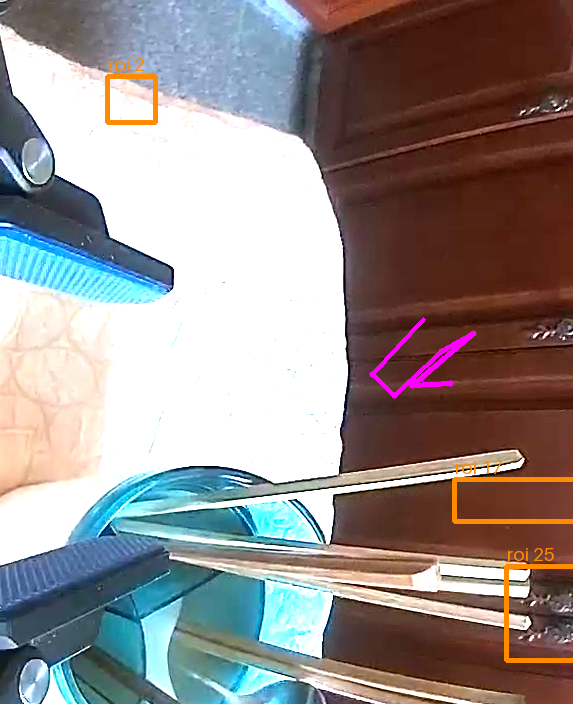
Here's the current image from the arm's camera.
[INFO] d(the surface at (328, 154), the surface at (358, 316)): 370 millimetres.
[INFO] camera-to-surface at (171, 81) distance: 1093 millimetres.
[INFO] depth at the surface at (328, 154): 1249 millimetres.
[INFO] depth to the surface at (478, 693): 223 millimetres.
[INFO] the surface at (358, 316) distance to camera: 1123 millimetres.
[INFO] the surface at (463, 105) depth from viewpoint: 1061 millimetres.
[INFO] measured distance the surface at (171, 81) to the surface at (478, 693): 1126 millimetres.
